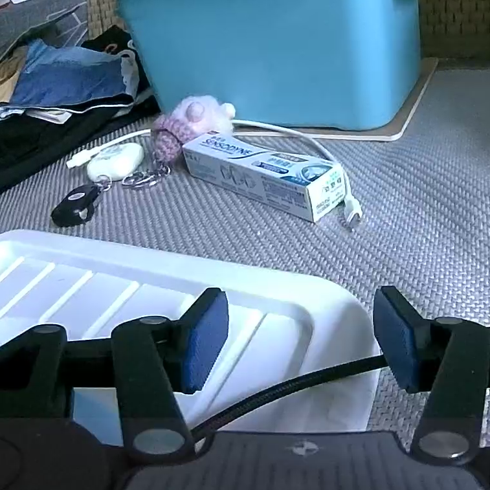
**To make the centring error on the black key fob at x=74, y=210 worse, should the camera be rotated right or left?**
Right.

**From which side should air be blown at the black key fob to move it toward the photo's middle, left or right?**
Left.

